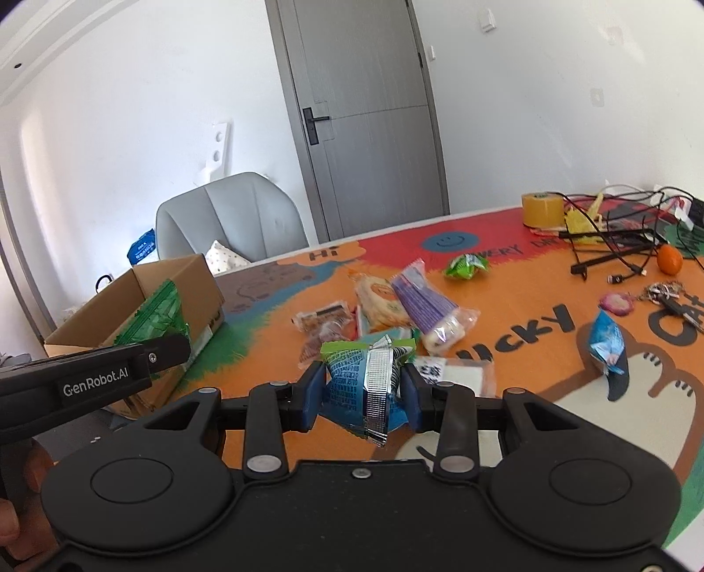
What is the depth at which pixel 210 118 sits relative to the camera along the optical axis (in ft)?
5.200

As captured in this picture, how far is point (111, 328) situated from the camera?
1.153ft

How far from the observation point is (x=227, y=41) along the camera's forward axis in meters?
1.385

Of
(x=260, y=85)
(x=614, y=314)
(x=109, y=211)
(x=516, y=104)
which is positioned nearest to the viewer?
(x=614, y=314)

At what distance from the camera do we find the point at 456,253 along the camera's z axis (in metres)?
0.466

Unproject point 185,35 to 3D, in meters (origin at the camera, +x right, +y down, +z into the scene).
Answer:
(-1.062, -1.528, 1.306)

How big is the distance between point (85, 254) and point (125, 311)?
2225 mm

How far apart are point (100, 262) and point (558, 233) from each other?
2.611 m

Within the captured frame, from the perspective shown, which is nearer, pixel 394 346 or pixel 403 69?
pixel 394 346

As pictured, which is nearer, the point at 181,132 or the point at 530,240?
the point at 530,240

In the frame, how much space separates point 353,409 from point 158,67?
2.243 metres

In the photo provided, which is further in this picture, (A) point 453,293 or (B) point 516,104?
(B) point 516,104

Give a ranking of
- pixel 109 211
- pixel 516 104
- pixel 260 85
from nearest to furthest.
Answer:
pixel 516 104, pixel 260 85, pixel 109 211

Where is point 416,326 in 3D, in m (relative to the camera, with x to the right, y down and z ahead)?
(0.050, 0.033, 0.299)

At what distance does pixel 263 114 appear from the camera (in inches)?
64.22

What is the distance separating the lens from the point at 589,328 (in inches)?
10.27

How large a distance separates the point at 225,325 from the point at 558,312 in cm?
40.0

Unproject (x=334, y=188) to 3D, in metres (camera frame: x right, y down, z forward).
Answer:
(-0.161, -0.606, 1.890)

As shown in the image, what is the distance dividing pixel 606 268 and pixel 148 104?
2266 millimetres

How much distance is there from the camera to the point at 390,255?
0.502m

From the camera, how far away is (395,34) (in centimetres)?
150.7

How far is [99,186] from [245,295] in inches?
81.46

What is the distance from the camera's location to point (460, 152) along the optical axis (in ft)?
5.215
